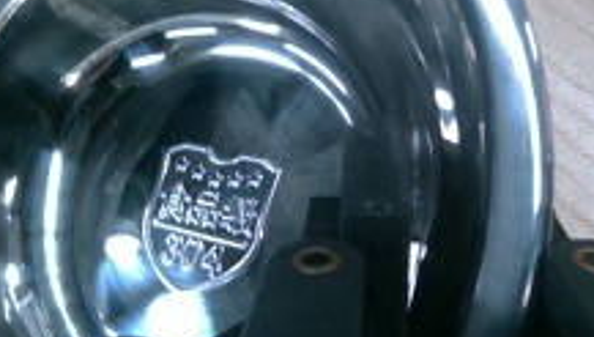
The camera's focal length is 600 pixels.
**Question:** the spot at (176, 17) further than 0.3 meters from cam
**Answer:** no

**Question:** Distance from the spot at (201, 119) to the spot at (26, 245) in m? A rough figure will do.
**Answer:** 0.05 meters

**Question:** quick q: the spot at (576, 272) under 0.13 meters from the cam?
**Answer:** yes

**Question:** depth of the spot at (212, 283)
In m, please. A rough figure will do.
**Answer:** 0.11 meters

